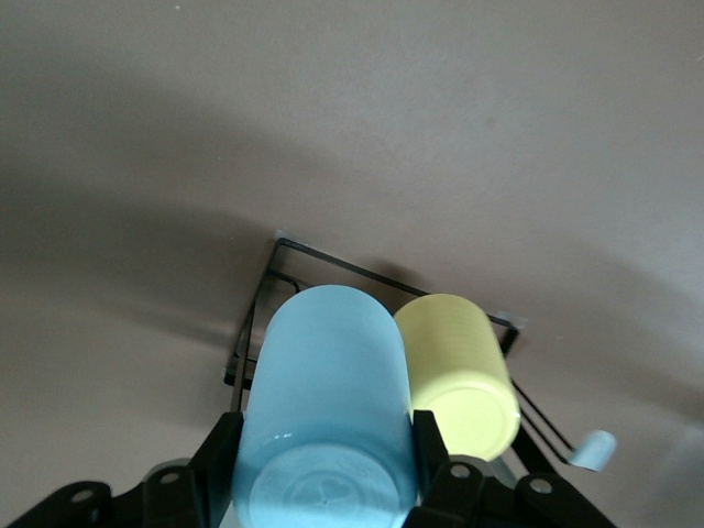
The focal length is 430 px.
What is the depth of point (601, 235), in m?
0.382
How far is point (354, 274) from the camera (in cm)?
35.4
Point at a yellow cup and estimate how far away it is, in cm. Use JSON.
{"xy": [458, 373], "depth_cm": 20.4}
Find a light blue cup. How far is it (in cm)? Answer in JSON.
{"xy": [326, 453], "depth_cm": 12.5}
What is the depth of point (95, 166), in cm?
29.2
